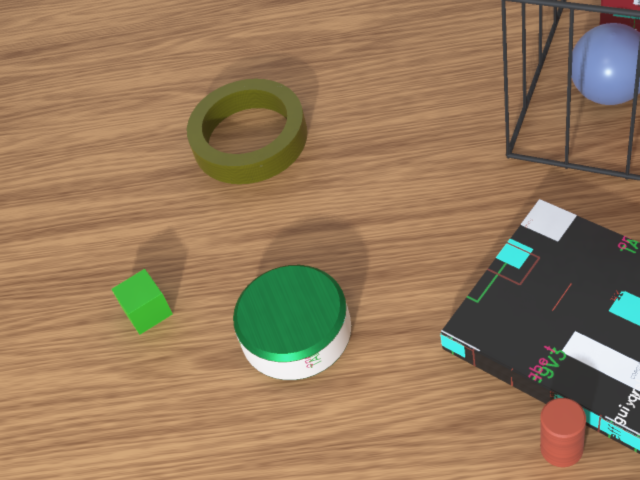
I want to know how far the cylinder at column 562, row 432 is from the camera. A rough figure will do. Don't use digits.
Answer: sixty-six centimetres
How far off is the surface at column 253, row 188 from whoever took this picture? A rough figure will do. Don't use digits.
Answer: eighty-nine centimetres
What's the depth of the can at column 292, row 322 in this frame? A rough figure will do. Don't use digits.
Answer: seventy-six centimetres
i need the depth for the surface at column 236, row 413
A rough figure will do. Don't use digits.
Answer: seventy-six centimetres
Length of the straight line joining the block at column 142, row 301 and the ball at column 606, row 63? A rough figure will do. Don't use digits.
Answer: forty-one centimetres
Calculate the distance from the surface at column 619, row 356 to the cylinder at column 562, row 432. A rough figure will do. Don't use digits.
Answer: eight centimetres
